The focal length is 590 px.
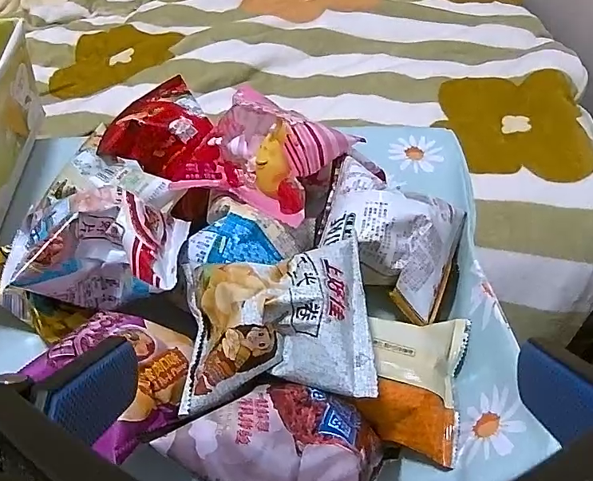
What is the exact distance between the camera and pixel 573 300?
0.76m

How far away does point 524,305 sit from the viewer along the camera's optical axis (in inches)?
29.86

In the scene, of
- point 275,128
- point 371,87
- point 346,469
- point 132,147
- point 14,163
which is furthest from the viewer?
point 371,87

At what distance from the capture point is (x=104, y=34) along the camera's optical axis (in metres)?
1.07

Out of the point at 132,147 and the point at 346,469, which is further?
the point at 132,147

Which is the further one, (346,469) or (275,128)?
(275,128)

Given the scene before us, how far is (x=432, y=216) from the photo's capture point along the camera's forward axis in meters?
0.41

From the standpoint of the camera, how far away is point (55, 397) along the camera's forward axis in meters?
0.10

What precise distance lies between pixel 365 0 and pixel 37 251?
0.97 meters

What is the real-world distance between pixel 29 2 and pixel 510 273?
1.10 metres

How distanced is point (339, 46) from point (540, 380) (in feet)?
3.26

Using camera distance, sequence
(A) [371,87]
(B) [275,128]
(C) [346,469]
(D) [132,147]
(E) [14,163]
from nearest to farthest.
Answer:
1. (C) [346,469]
2. (B) [275,128]
3. (D) [132,147]
4. (E) [14,163]
5. (A) [371,87]

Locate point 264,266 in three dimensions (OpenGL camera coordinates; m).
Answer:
(-0.020, -0.016, -0.369)

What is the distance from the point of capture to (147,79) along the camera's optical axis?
934 mm

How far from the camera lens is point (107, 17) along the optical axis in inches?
44.81

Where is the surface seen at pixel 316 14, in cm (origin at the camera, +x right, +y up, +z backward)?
(3.6, 43.6, -109.2)

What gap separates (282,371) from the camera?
32.7 centimetres

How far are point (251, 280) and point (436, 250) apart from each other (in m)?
0.14

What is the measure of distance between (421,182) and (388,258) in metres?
0.16

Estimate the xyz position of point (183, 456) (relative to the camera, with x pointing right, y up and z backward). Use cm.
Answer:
(-5.8, -11.1, -28.7)

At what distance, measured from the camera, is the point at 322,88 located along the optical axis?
37.46 inches

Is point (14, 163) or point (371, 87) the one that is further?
point (371, 87)

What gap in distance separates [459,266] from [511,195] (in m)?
0.38
